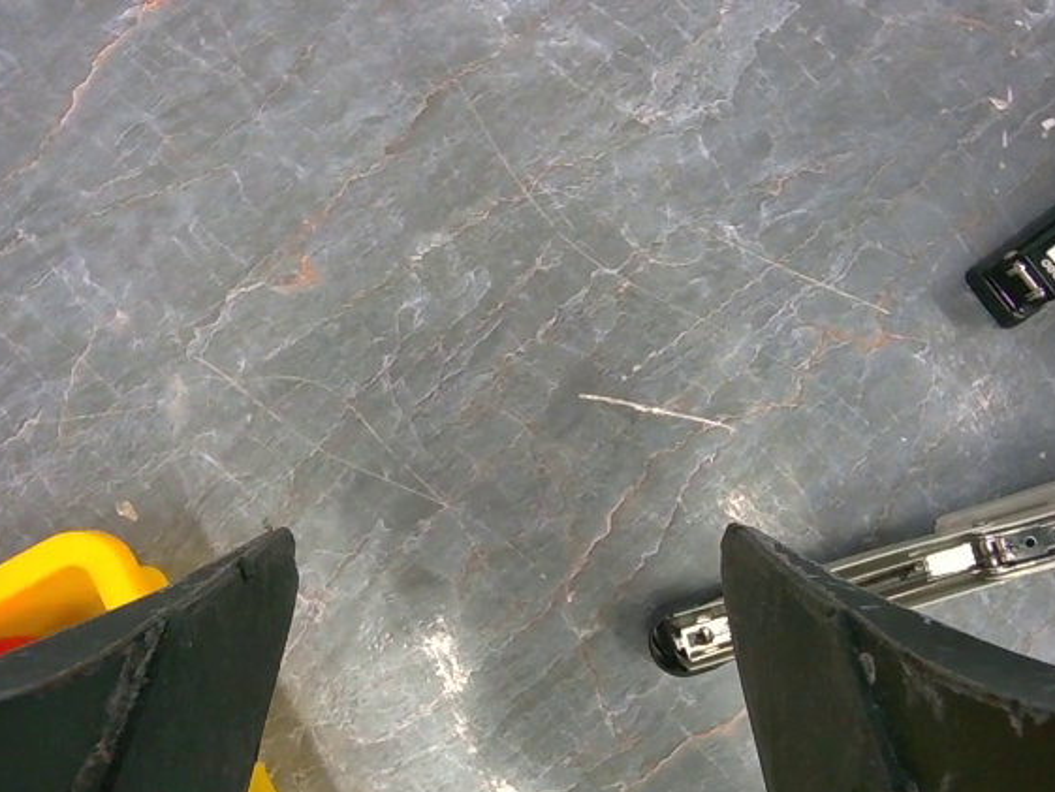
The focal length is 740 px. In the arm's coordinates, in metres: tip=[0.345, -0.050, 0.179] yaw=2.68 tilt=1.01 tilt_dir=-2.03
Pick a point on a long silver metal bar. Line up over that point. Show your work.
Long silver metal bar: at (1042, 527)
Where the gripper would land: (513, 554)
Gap right in the picture ≈ 0.215 m
Gap up in the picture ≈ 0.009 m
Picture right, in the arm's axes = (cos(yaw), sin(yaw)) = (cos(2.68), sin(2.68)) = (-0.895, 0.445)
Picture up, in the arm's axes = (-sin(yaw), cos(yaw)) = (-0.445, -0.895)
Move = gap right × picture right + gap up × picture up = 0.215 × (-0.895, 0.445) + 0.009 × (-0.445, -0.895) = (-0.196, 0.088) m
New position = tip + move = (0.345, -0.050) + (-0.196, 0.088) = (0.149, 0.038) m
Distance to move = √((-0.196)² + 0.088²) = 0.215 m
Lined up before moving (within 0.02 m)? 0.215 ≥ 0.02, so no
